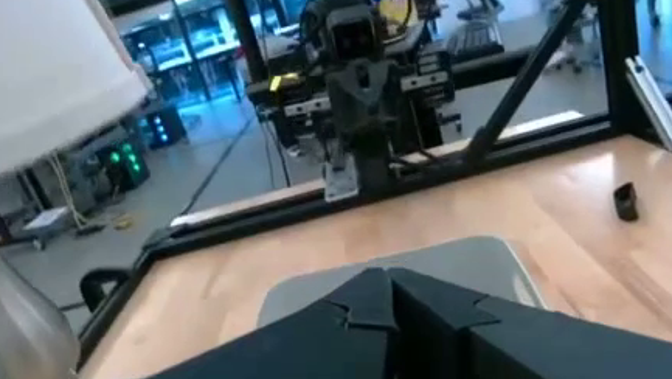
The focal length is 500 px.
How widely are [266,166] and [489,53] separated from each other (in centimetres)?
252.2

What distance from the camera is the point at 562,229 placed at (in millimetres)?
524

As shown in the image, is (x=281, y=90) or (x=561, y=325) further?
(x=281, y=90)

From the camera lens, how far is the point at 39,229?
3.68 m

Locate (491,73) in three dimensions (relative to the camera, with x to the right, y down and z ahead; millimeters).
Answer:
(351, -262, 1143)

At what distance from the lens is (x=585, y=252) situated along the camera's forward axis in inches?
18.68

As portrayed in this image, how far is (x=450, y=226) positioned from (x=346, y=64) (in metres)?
0.23

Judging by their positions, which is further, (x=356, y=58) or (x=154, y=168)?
(x=154, y=168)

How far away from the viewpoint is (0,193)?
3.85 m

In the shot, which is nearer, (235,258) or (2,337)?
(2,337)

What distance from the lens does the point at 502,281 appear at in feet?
1.27

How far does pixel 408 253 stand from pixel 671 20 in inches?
173.59

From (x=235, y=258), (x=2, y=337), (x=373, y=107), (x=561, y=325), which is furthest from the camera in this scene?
(x=235, y=258)

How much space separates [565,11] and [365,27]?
310 millimetres

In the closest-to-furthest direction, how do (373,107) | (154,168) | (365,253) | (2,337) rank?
(2,337) < (373,107) < (365,253) < (154,168)

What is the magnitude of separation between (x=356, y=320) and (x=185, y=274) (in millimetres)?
662

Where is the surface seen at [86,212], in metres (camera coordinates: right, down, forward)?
(-1.975, 0.177, 3.945)

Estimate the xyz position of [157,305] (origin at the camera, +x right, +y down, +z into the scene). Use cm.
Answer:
(-22.5, 14.5, 62.7)

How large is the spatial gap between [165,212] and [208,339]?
311.4 cm

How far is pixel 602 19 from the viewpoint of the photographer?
662mm

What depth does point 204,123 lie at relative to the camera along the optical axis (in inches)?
179.01

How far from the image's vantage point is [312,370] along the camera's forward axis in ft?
0.17

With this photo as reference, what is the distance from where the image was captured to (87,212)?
13.007 ft
